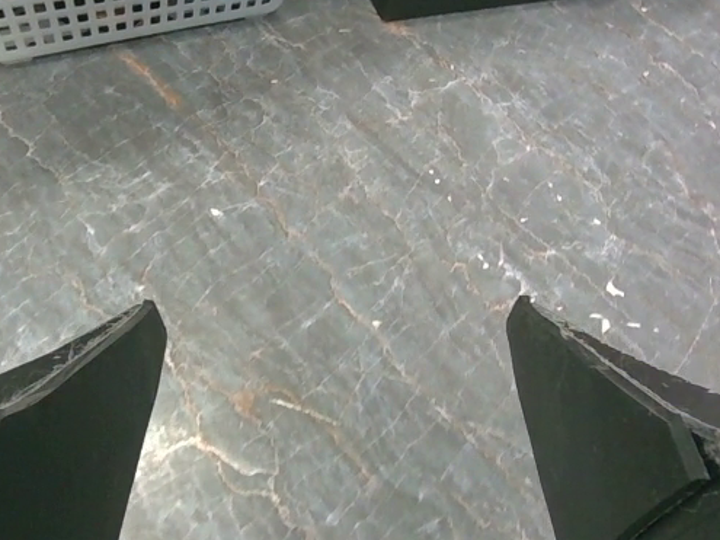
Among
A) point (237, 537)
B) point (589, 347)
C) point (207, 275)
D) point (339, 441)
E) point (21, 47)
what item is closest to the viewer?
point (589, 347)

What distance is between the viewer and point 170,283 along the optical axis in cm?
31.6

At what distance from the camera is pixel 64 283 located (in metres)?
0.305

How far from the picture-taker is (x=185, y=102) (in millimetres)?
374

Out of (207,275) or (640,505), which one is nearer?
(640,505)

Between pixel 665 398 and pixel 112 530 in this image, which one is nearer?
pixel 665 398

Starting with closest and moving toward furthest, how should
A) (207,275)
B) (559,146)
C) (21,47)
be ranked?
(207,275)
(21,47)
(559,146)

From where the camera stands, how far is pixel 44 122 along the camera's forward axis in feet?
1.144

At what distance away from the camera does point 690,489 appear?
7.5cm

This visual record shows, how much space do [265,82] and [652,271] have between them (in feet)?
0.859

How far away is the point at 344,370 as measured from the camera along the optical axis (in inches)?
12.18

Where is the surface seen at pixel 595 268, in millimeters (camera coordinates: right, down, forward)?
(136, -1, 368)

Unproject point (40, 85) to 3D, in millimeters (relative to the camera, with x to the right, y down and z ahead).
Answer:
(-190, -109, 361)

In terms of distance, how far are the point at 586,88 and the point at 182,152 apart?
0.931 ft

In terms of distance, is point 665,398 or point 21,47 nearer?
point 665,398

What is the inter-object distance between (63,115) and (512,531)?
0.323m

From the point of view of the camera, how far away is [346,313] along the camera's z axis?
0.325 m

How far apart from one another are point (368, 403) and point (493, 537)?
80mm

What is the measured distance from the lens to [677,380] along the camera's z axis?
98mm

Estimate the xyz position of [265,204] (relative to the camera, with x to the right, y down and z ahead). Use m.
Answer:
(-0.053, -0.037, 0.348)

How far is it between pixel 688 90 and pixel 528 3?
135mm

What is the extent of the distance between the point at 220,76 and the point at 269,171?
7.9cm

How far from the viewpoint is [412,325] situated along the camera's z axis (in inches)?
12.93
